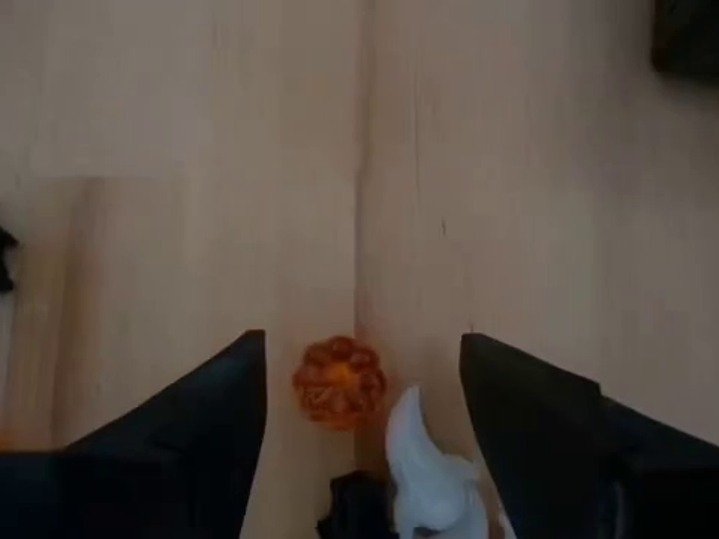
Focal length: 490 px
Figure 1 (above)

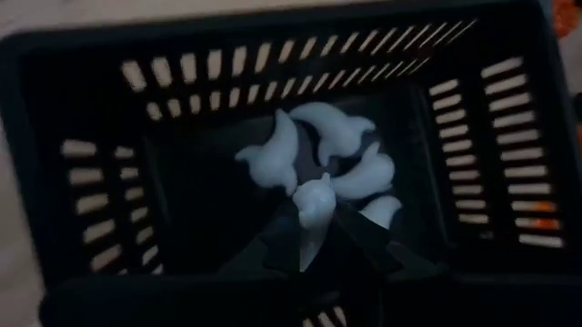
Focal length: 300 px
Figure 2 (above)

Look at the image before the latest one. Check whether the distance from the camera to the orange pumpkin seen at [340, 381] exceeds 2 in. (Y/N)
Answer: Y
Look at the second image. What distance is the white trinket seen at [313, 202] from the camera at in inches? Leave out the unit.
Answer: 4.1
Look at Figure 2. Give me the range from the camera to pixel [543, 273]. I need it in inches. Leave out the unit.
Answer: 4.4
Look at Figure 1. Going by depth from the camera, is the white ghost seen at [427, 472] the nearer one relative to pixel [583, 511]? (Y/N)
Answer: N
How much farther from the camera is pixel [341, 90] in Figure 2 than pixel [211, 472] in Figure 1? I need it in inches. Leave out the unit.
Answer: 2.2
